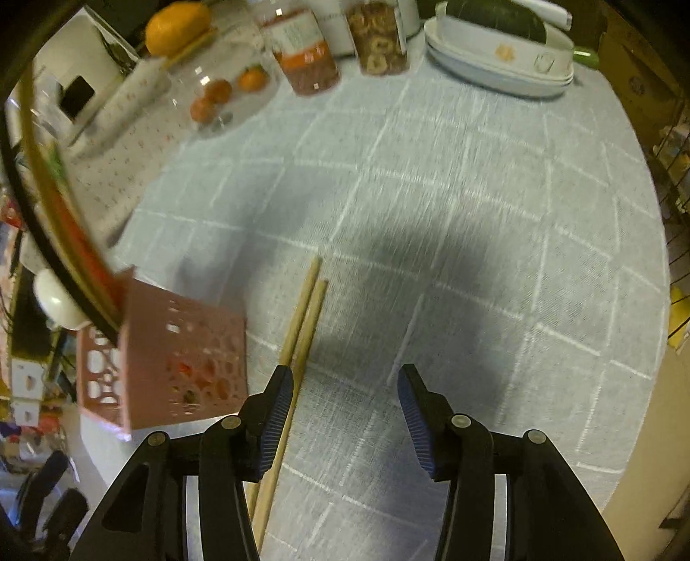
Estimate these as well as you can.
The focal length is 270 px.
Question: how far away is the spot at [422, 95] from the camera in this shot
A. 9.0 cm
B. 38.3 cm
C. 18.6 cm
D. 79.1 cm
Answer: C

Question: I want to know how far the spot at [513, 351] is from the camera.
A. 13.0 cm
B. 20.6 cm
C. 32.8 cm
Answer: A

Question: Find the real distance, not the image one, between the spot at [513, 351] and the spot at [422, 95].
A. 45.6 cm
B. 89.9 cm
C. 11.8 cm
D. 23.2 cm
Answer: D

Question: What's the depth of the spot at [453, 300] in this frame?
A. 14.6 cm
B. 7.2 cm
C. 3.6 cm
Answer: A

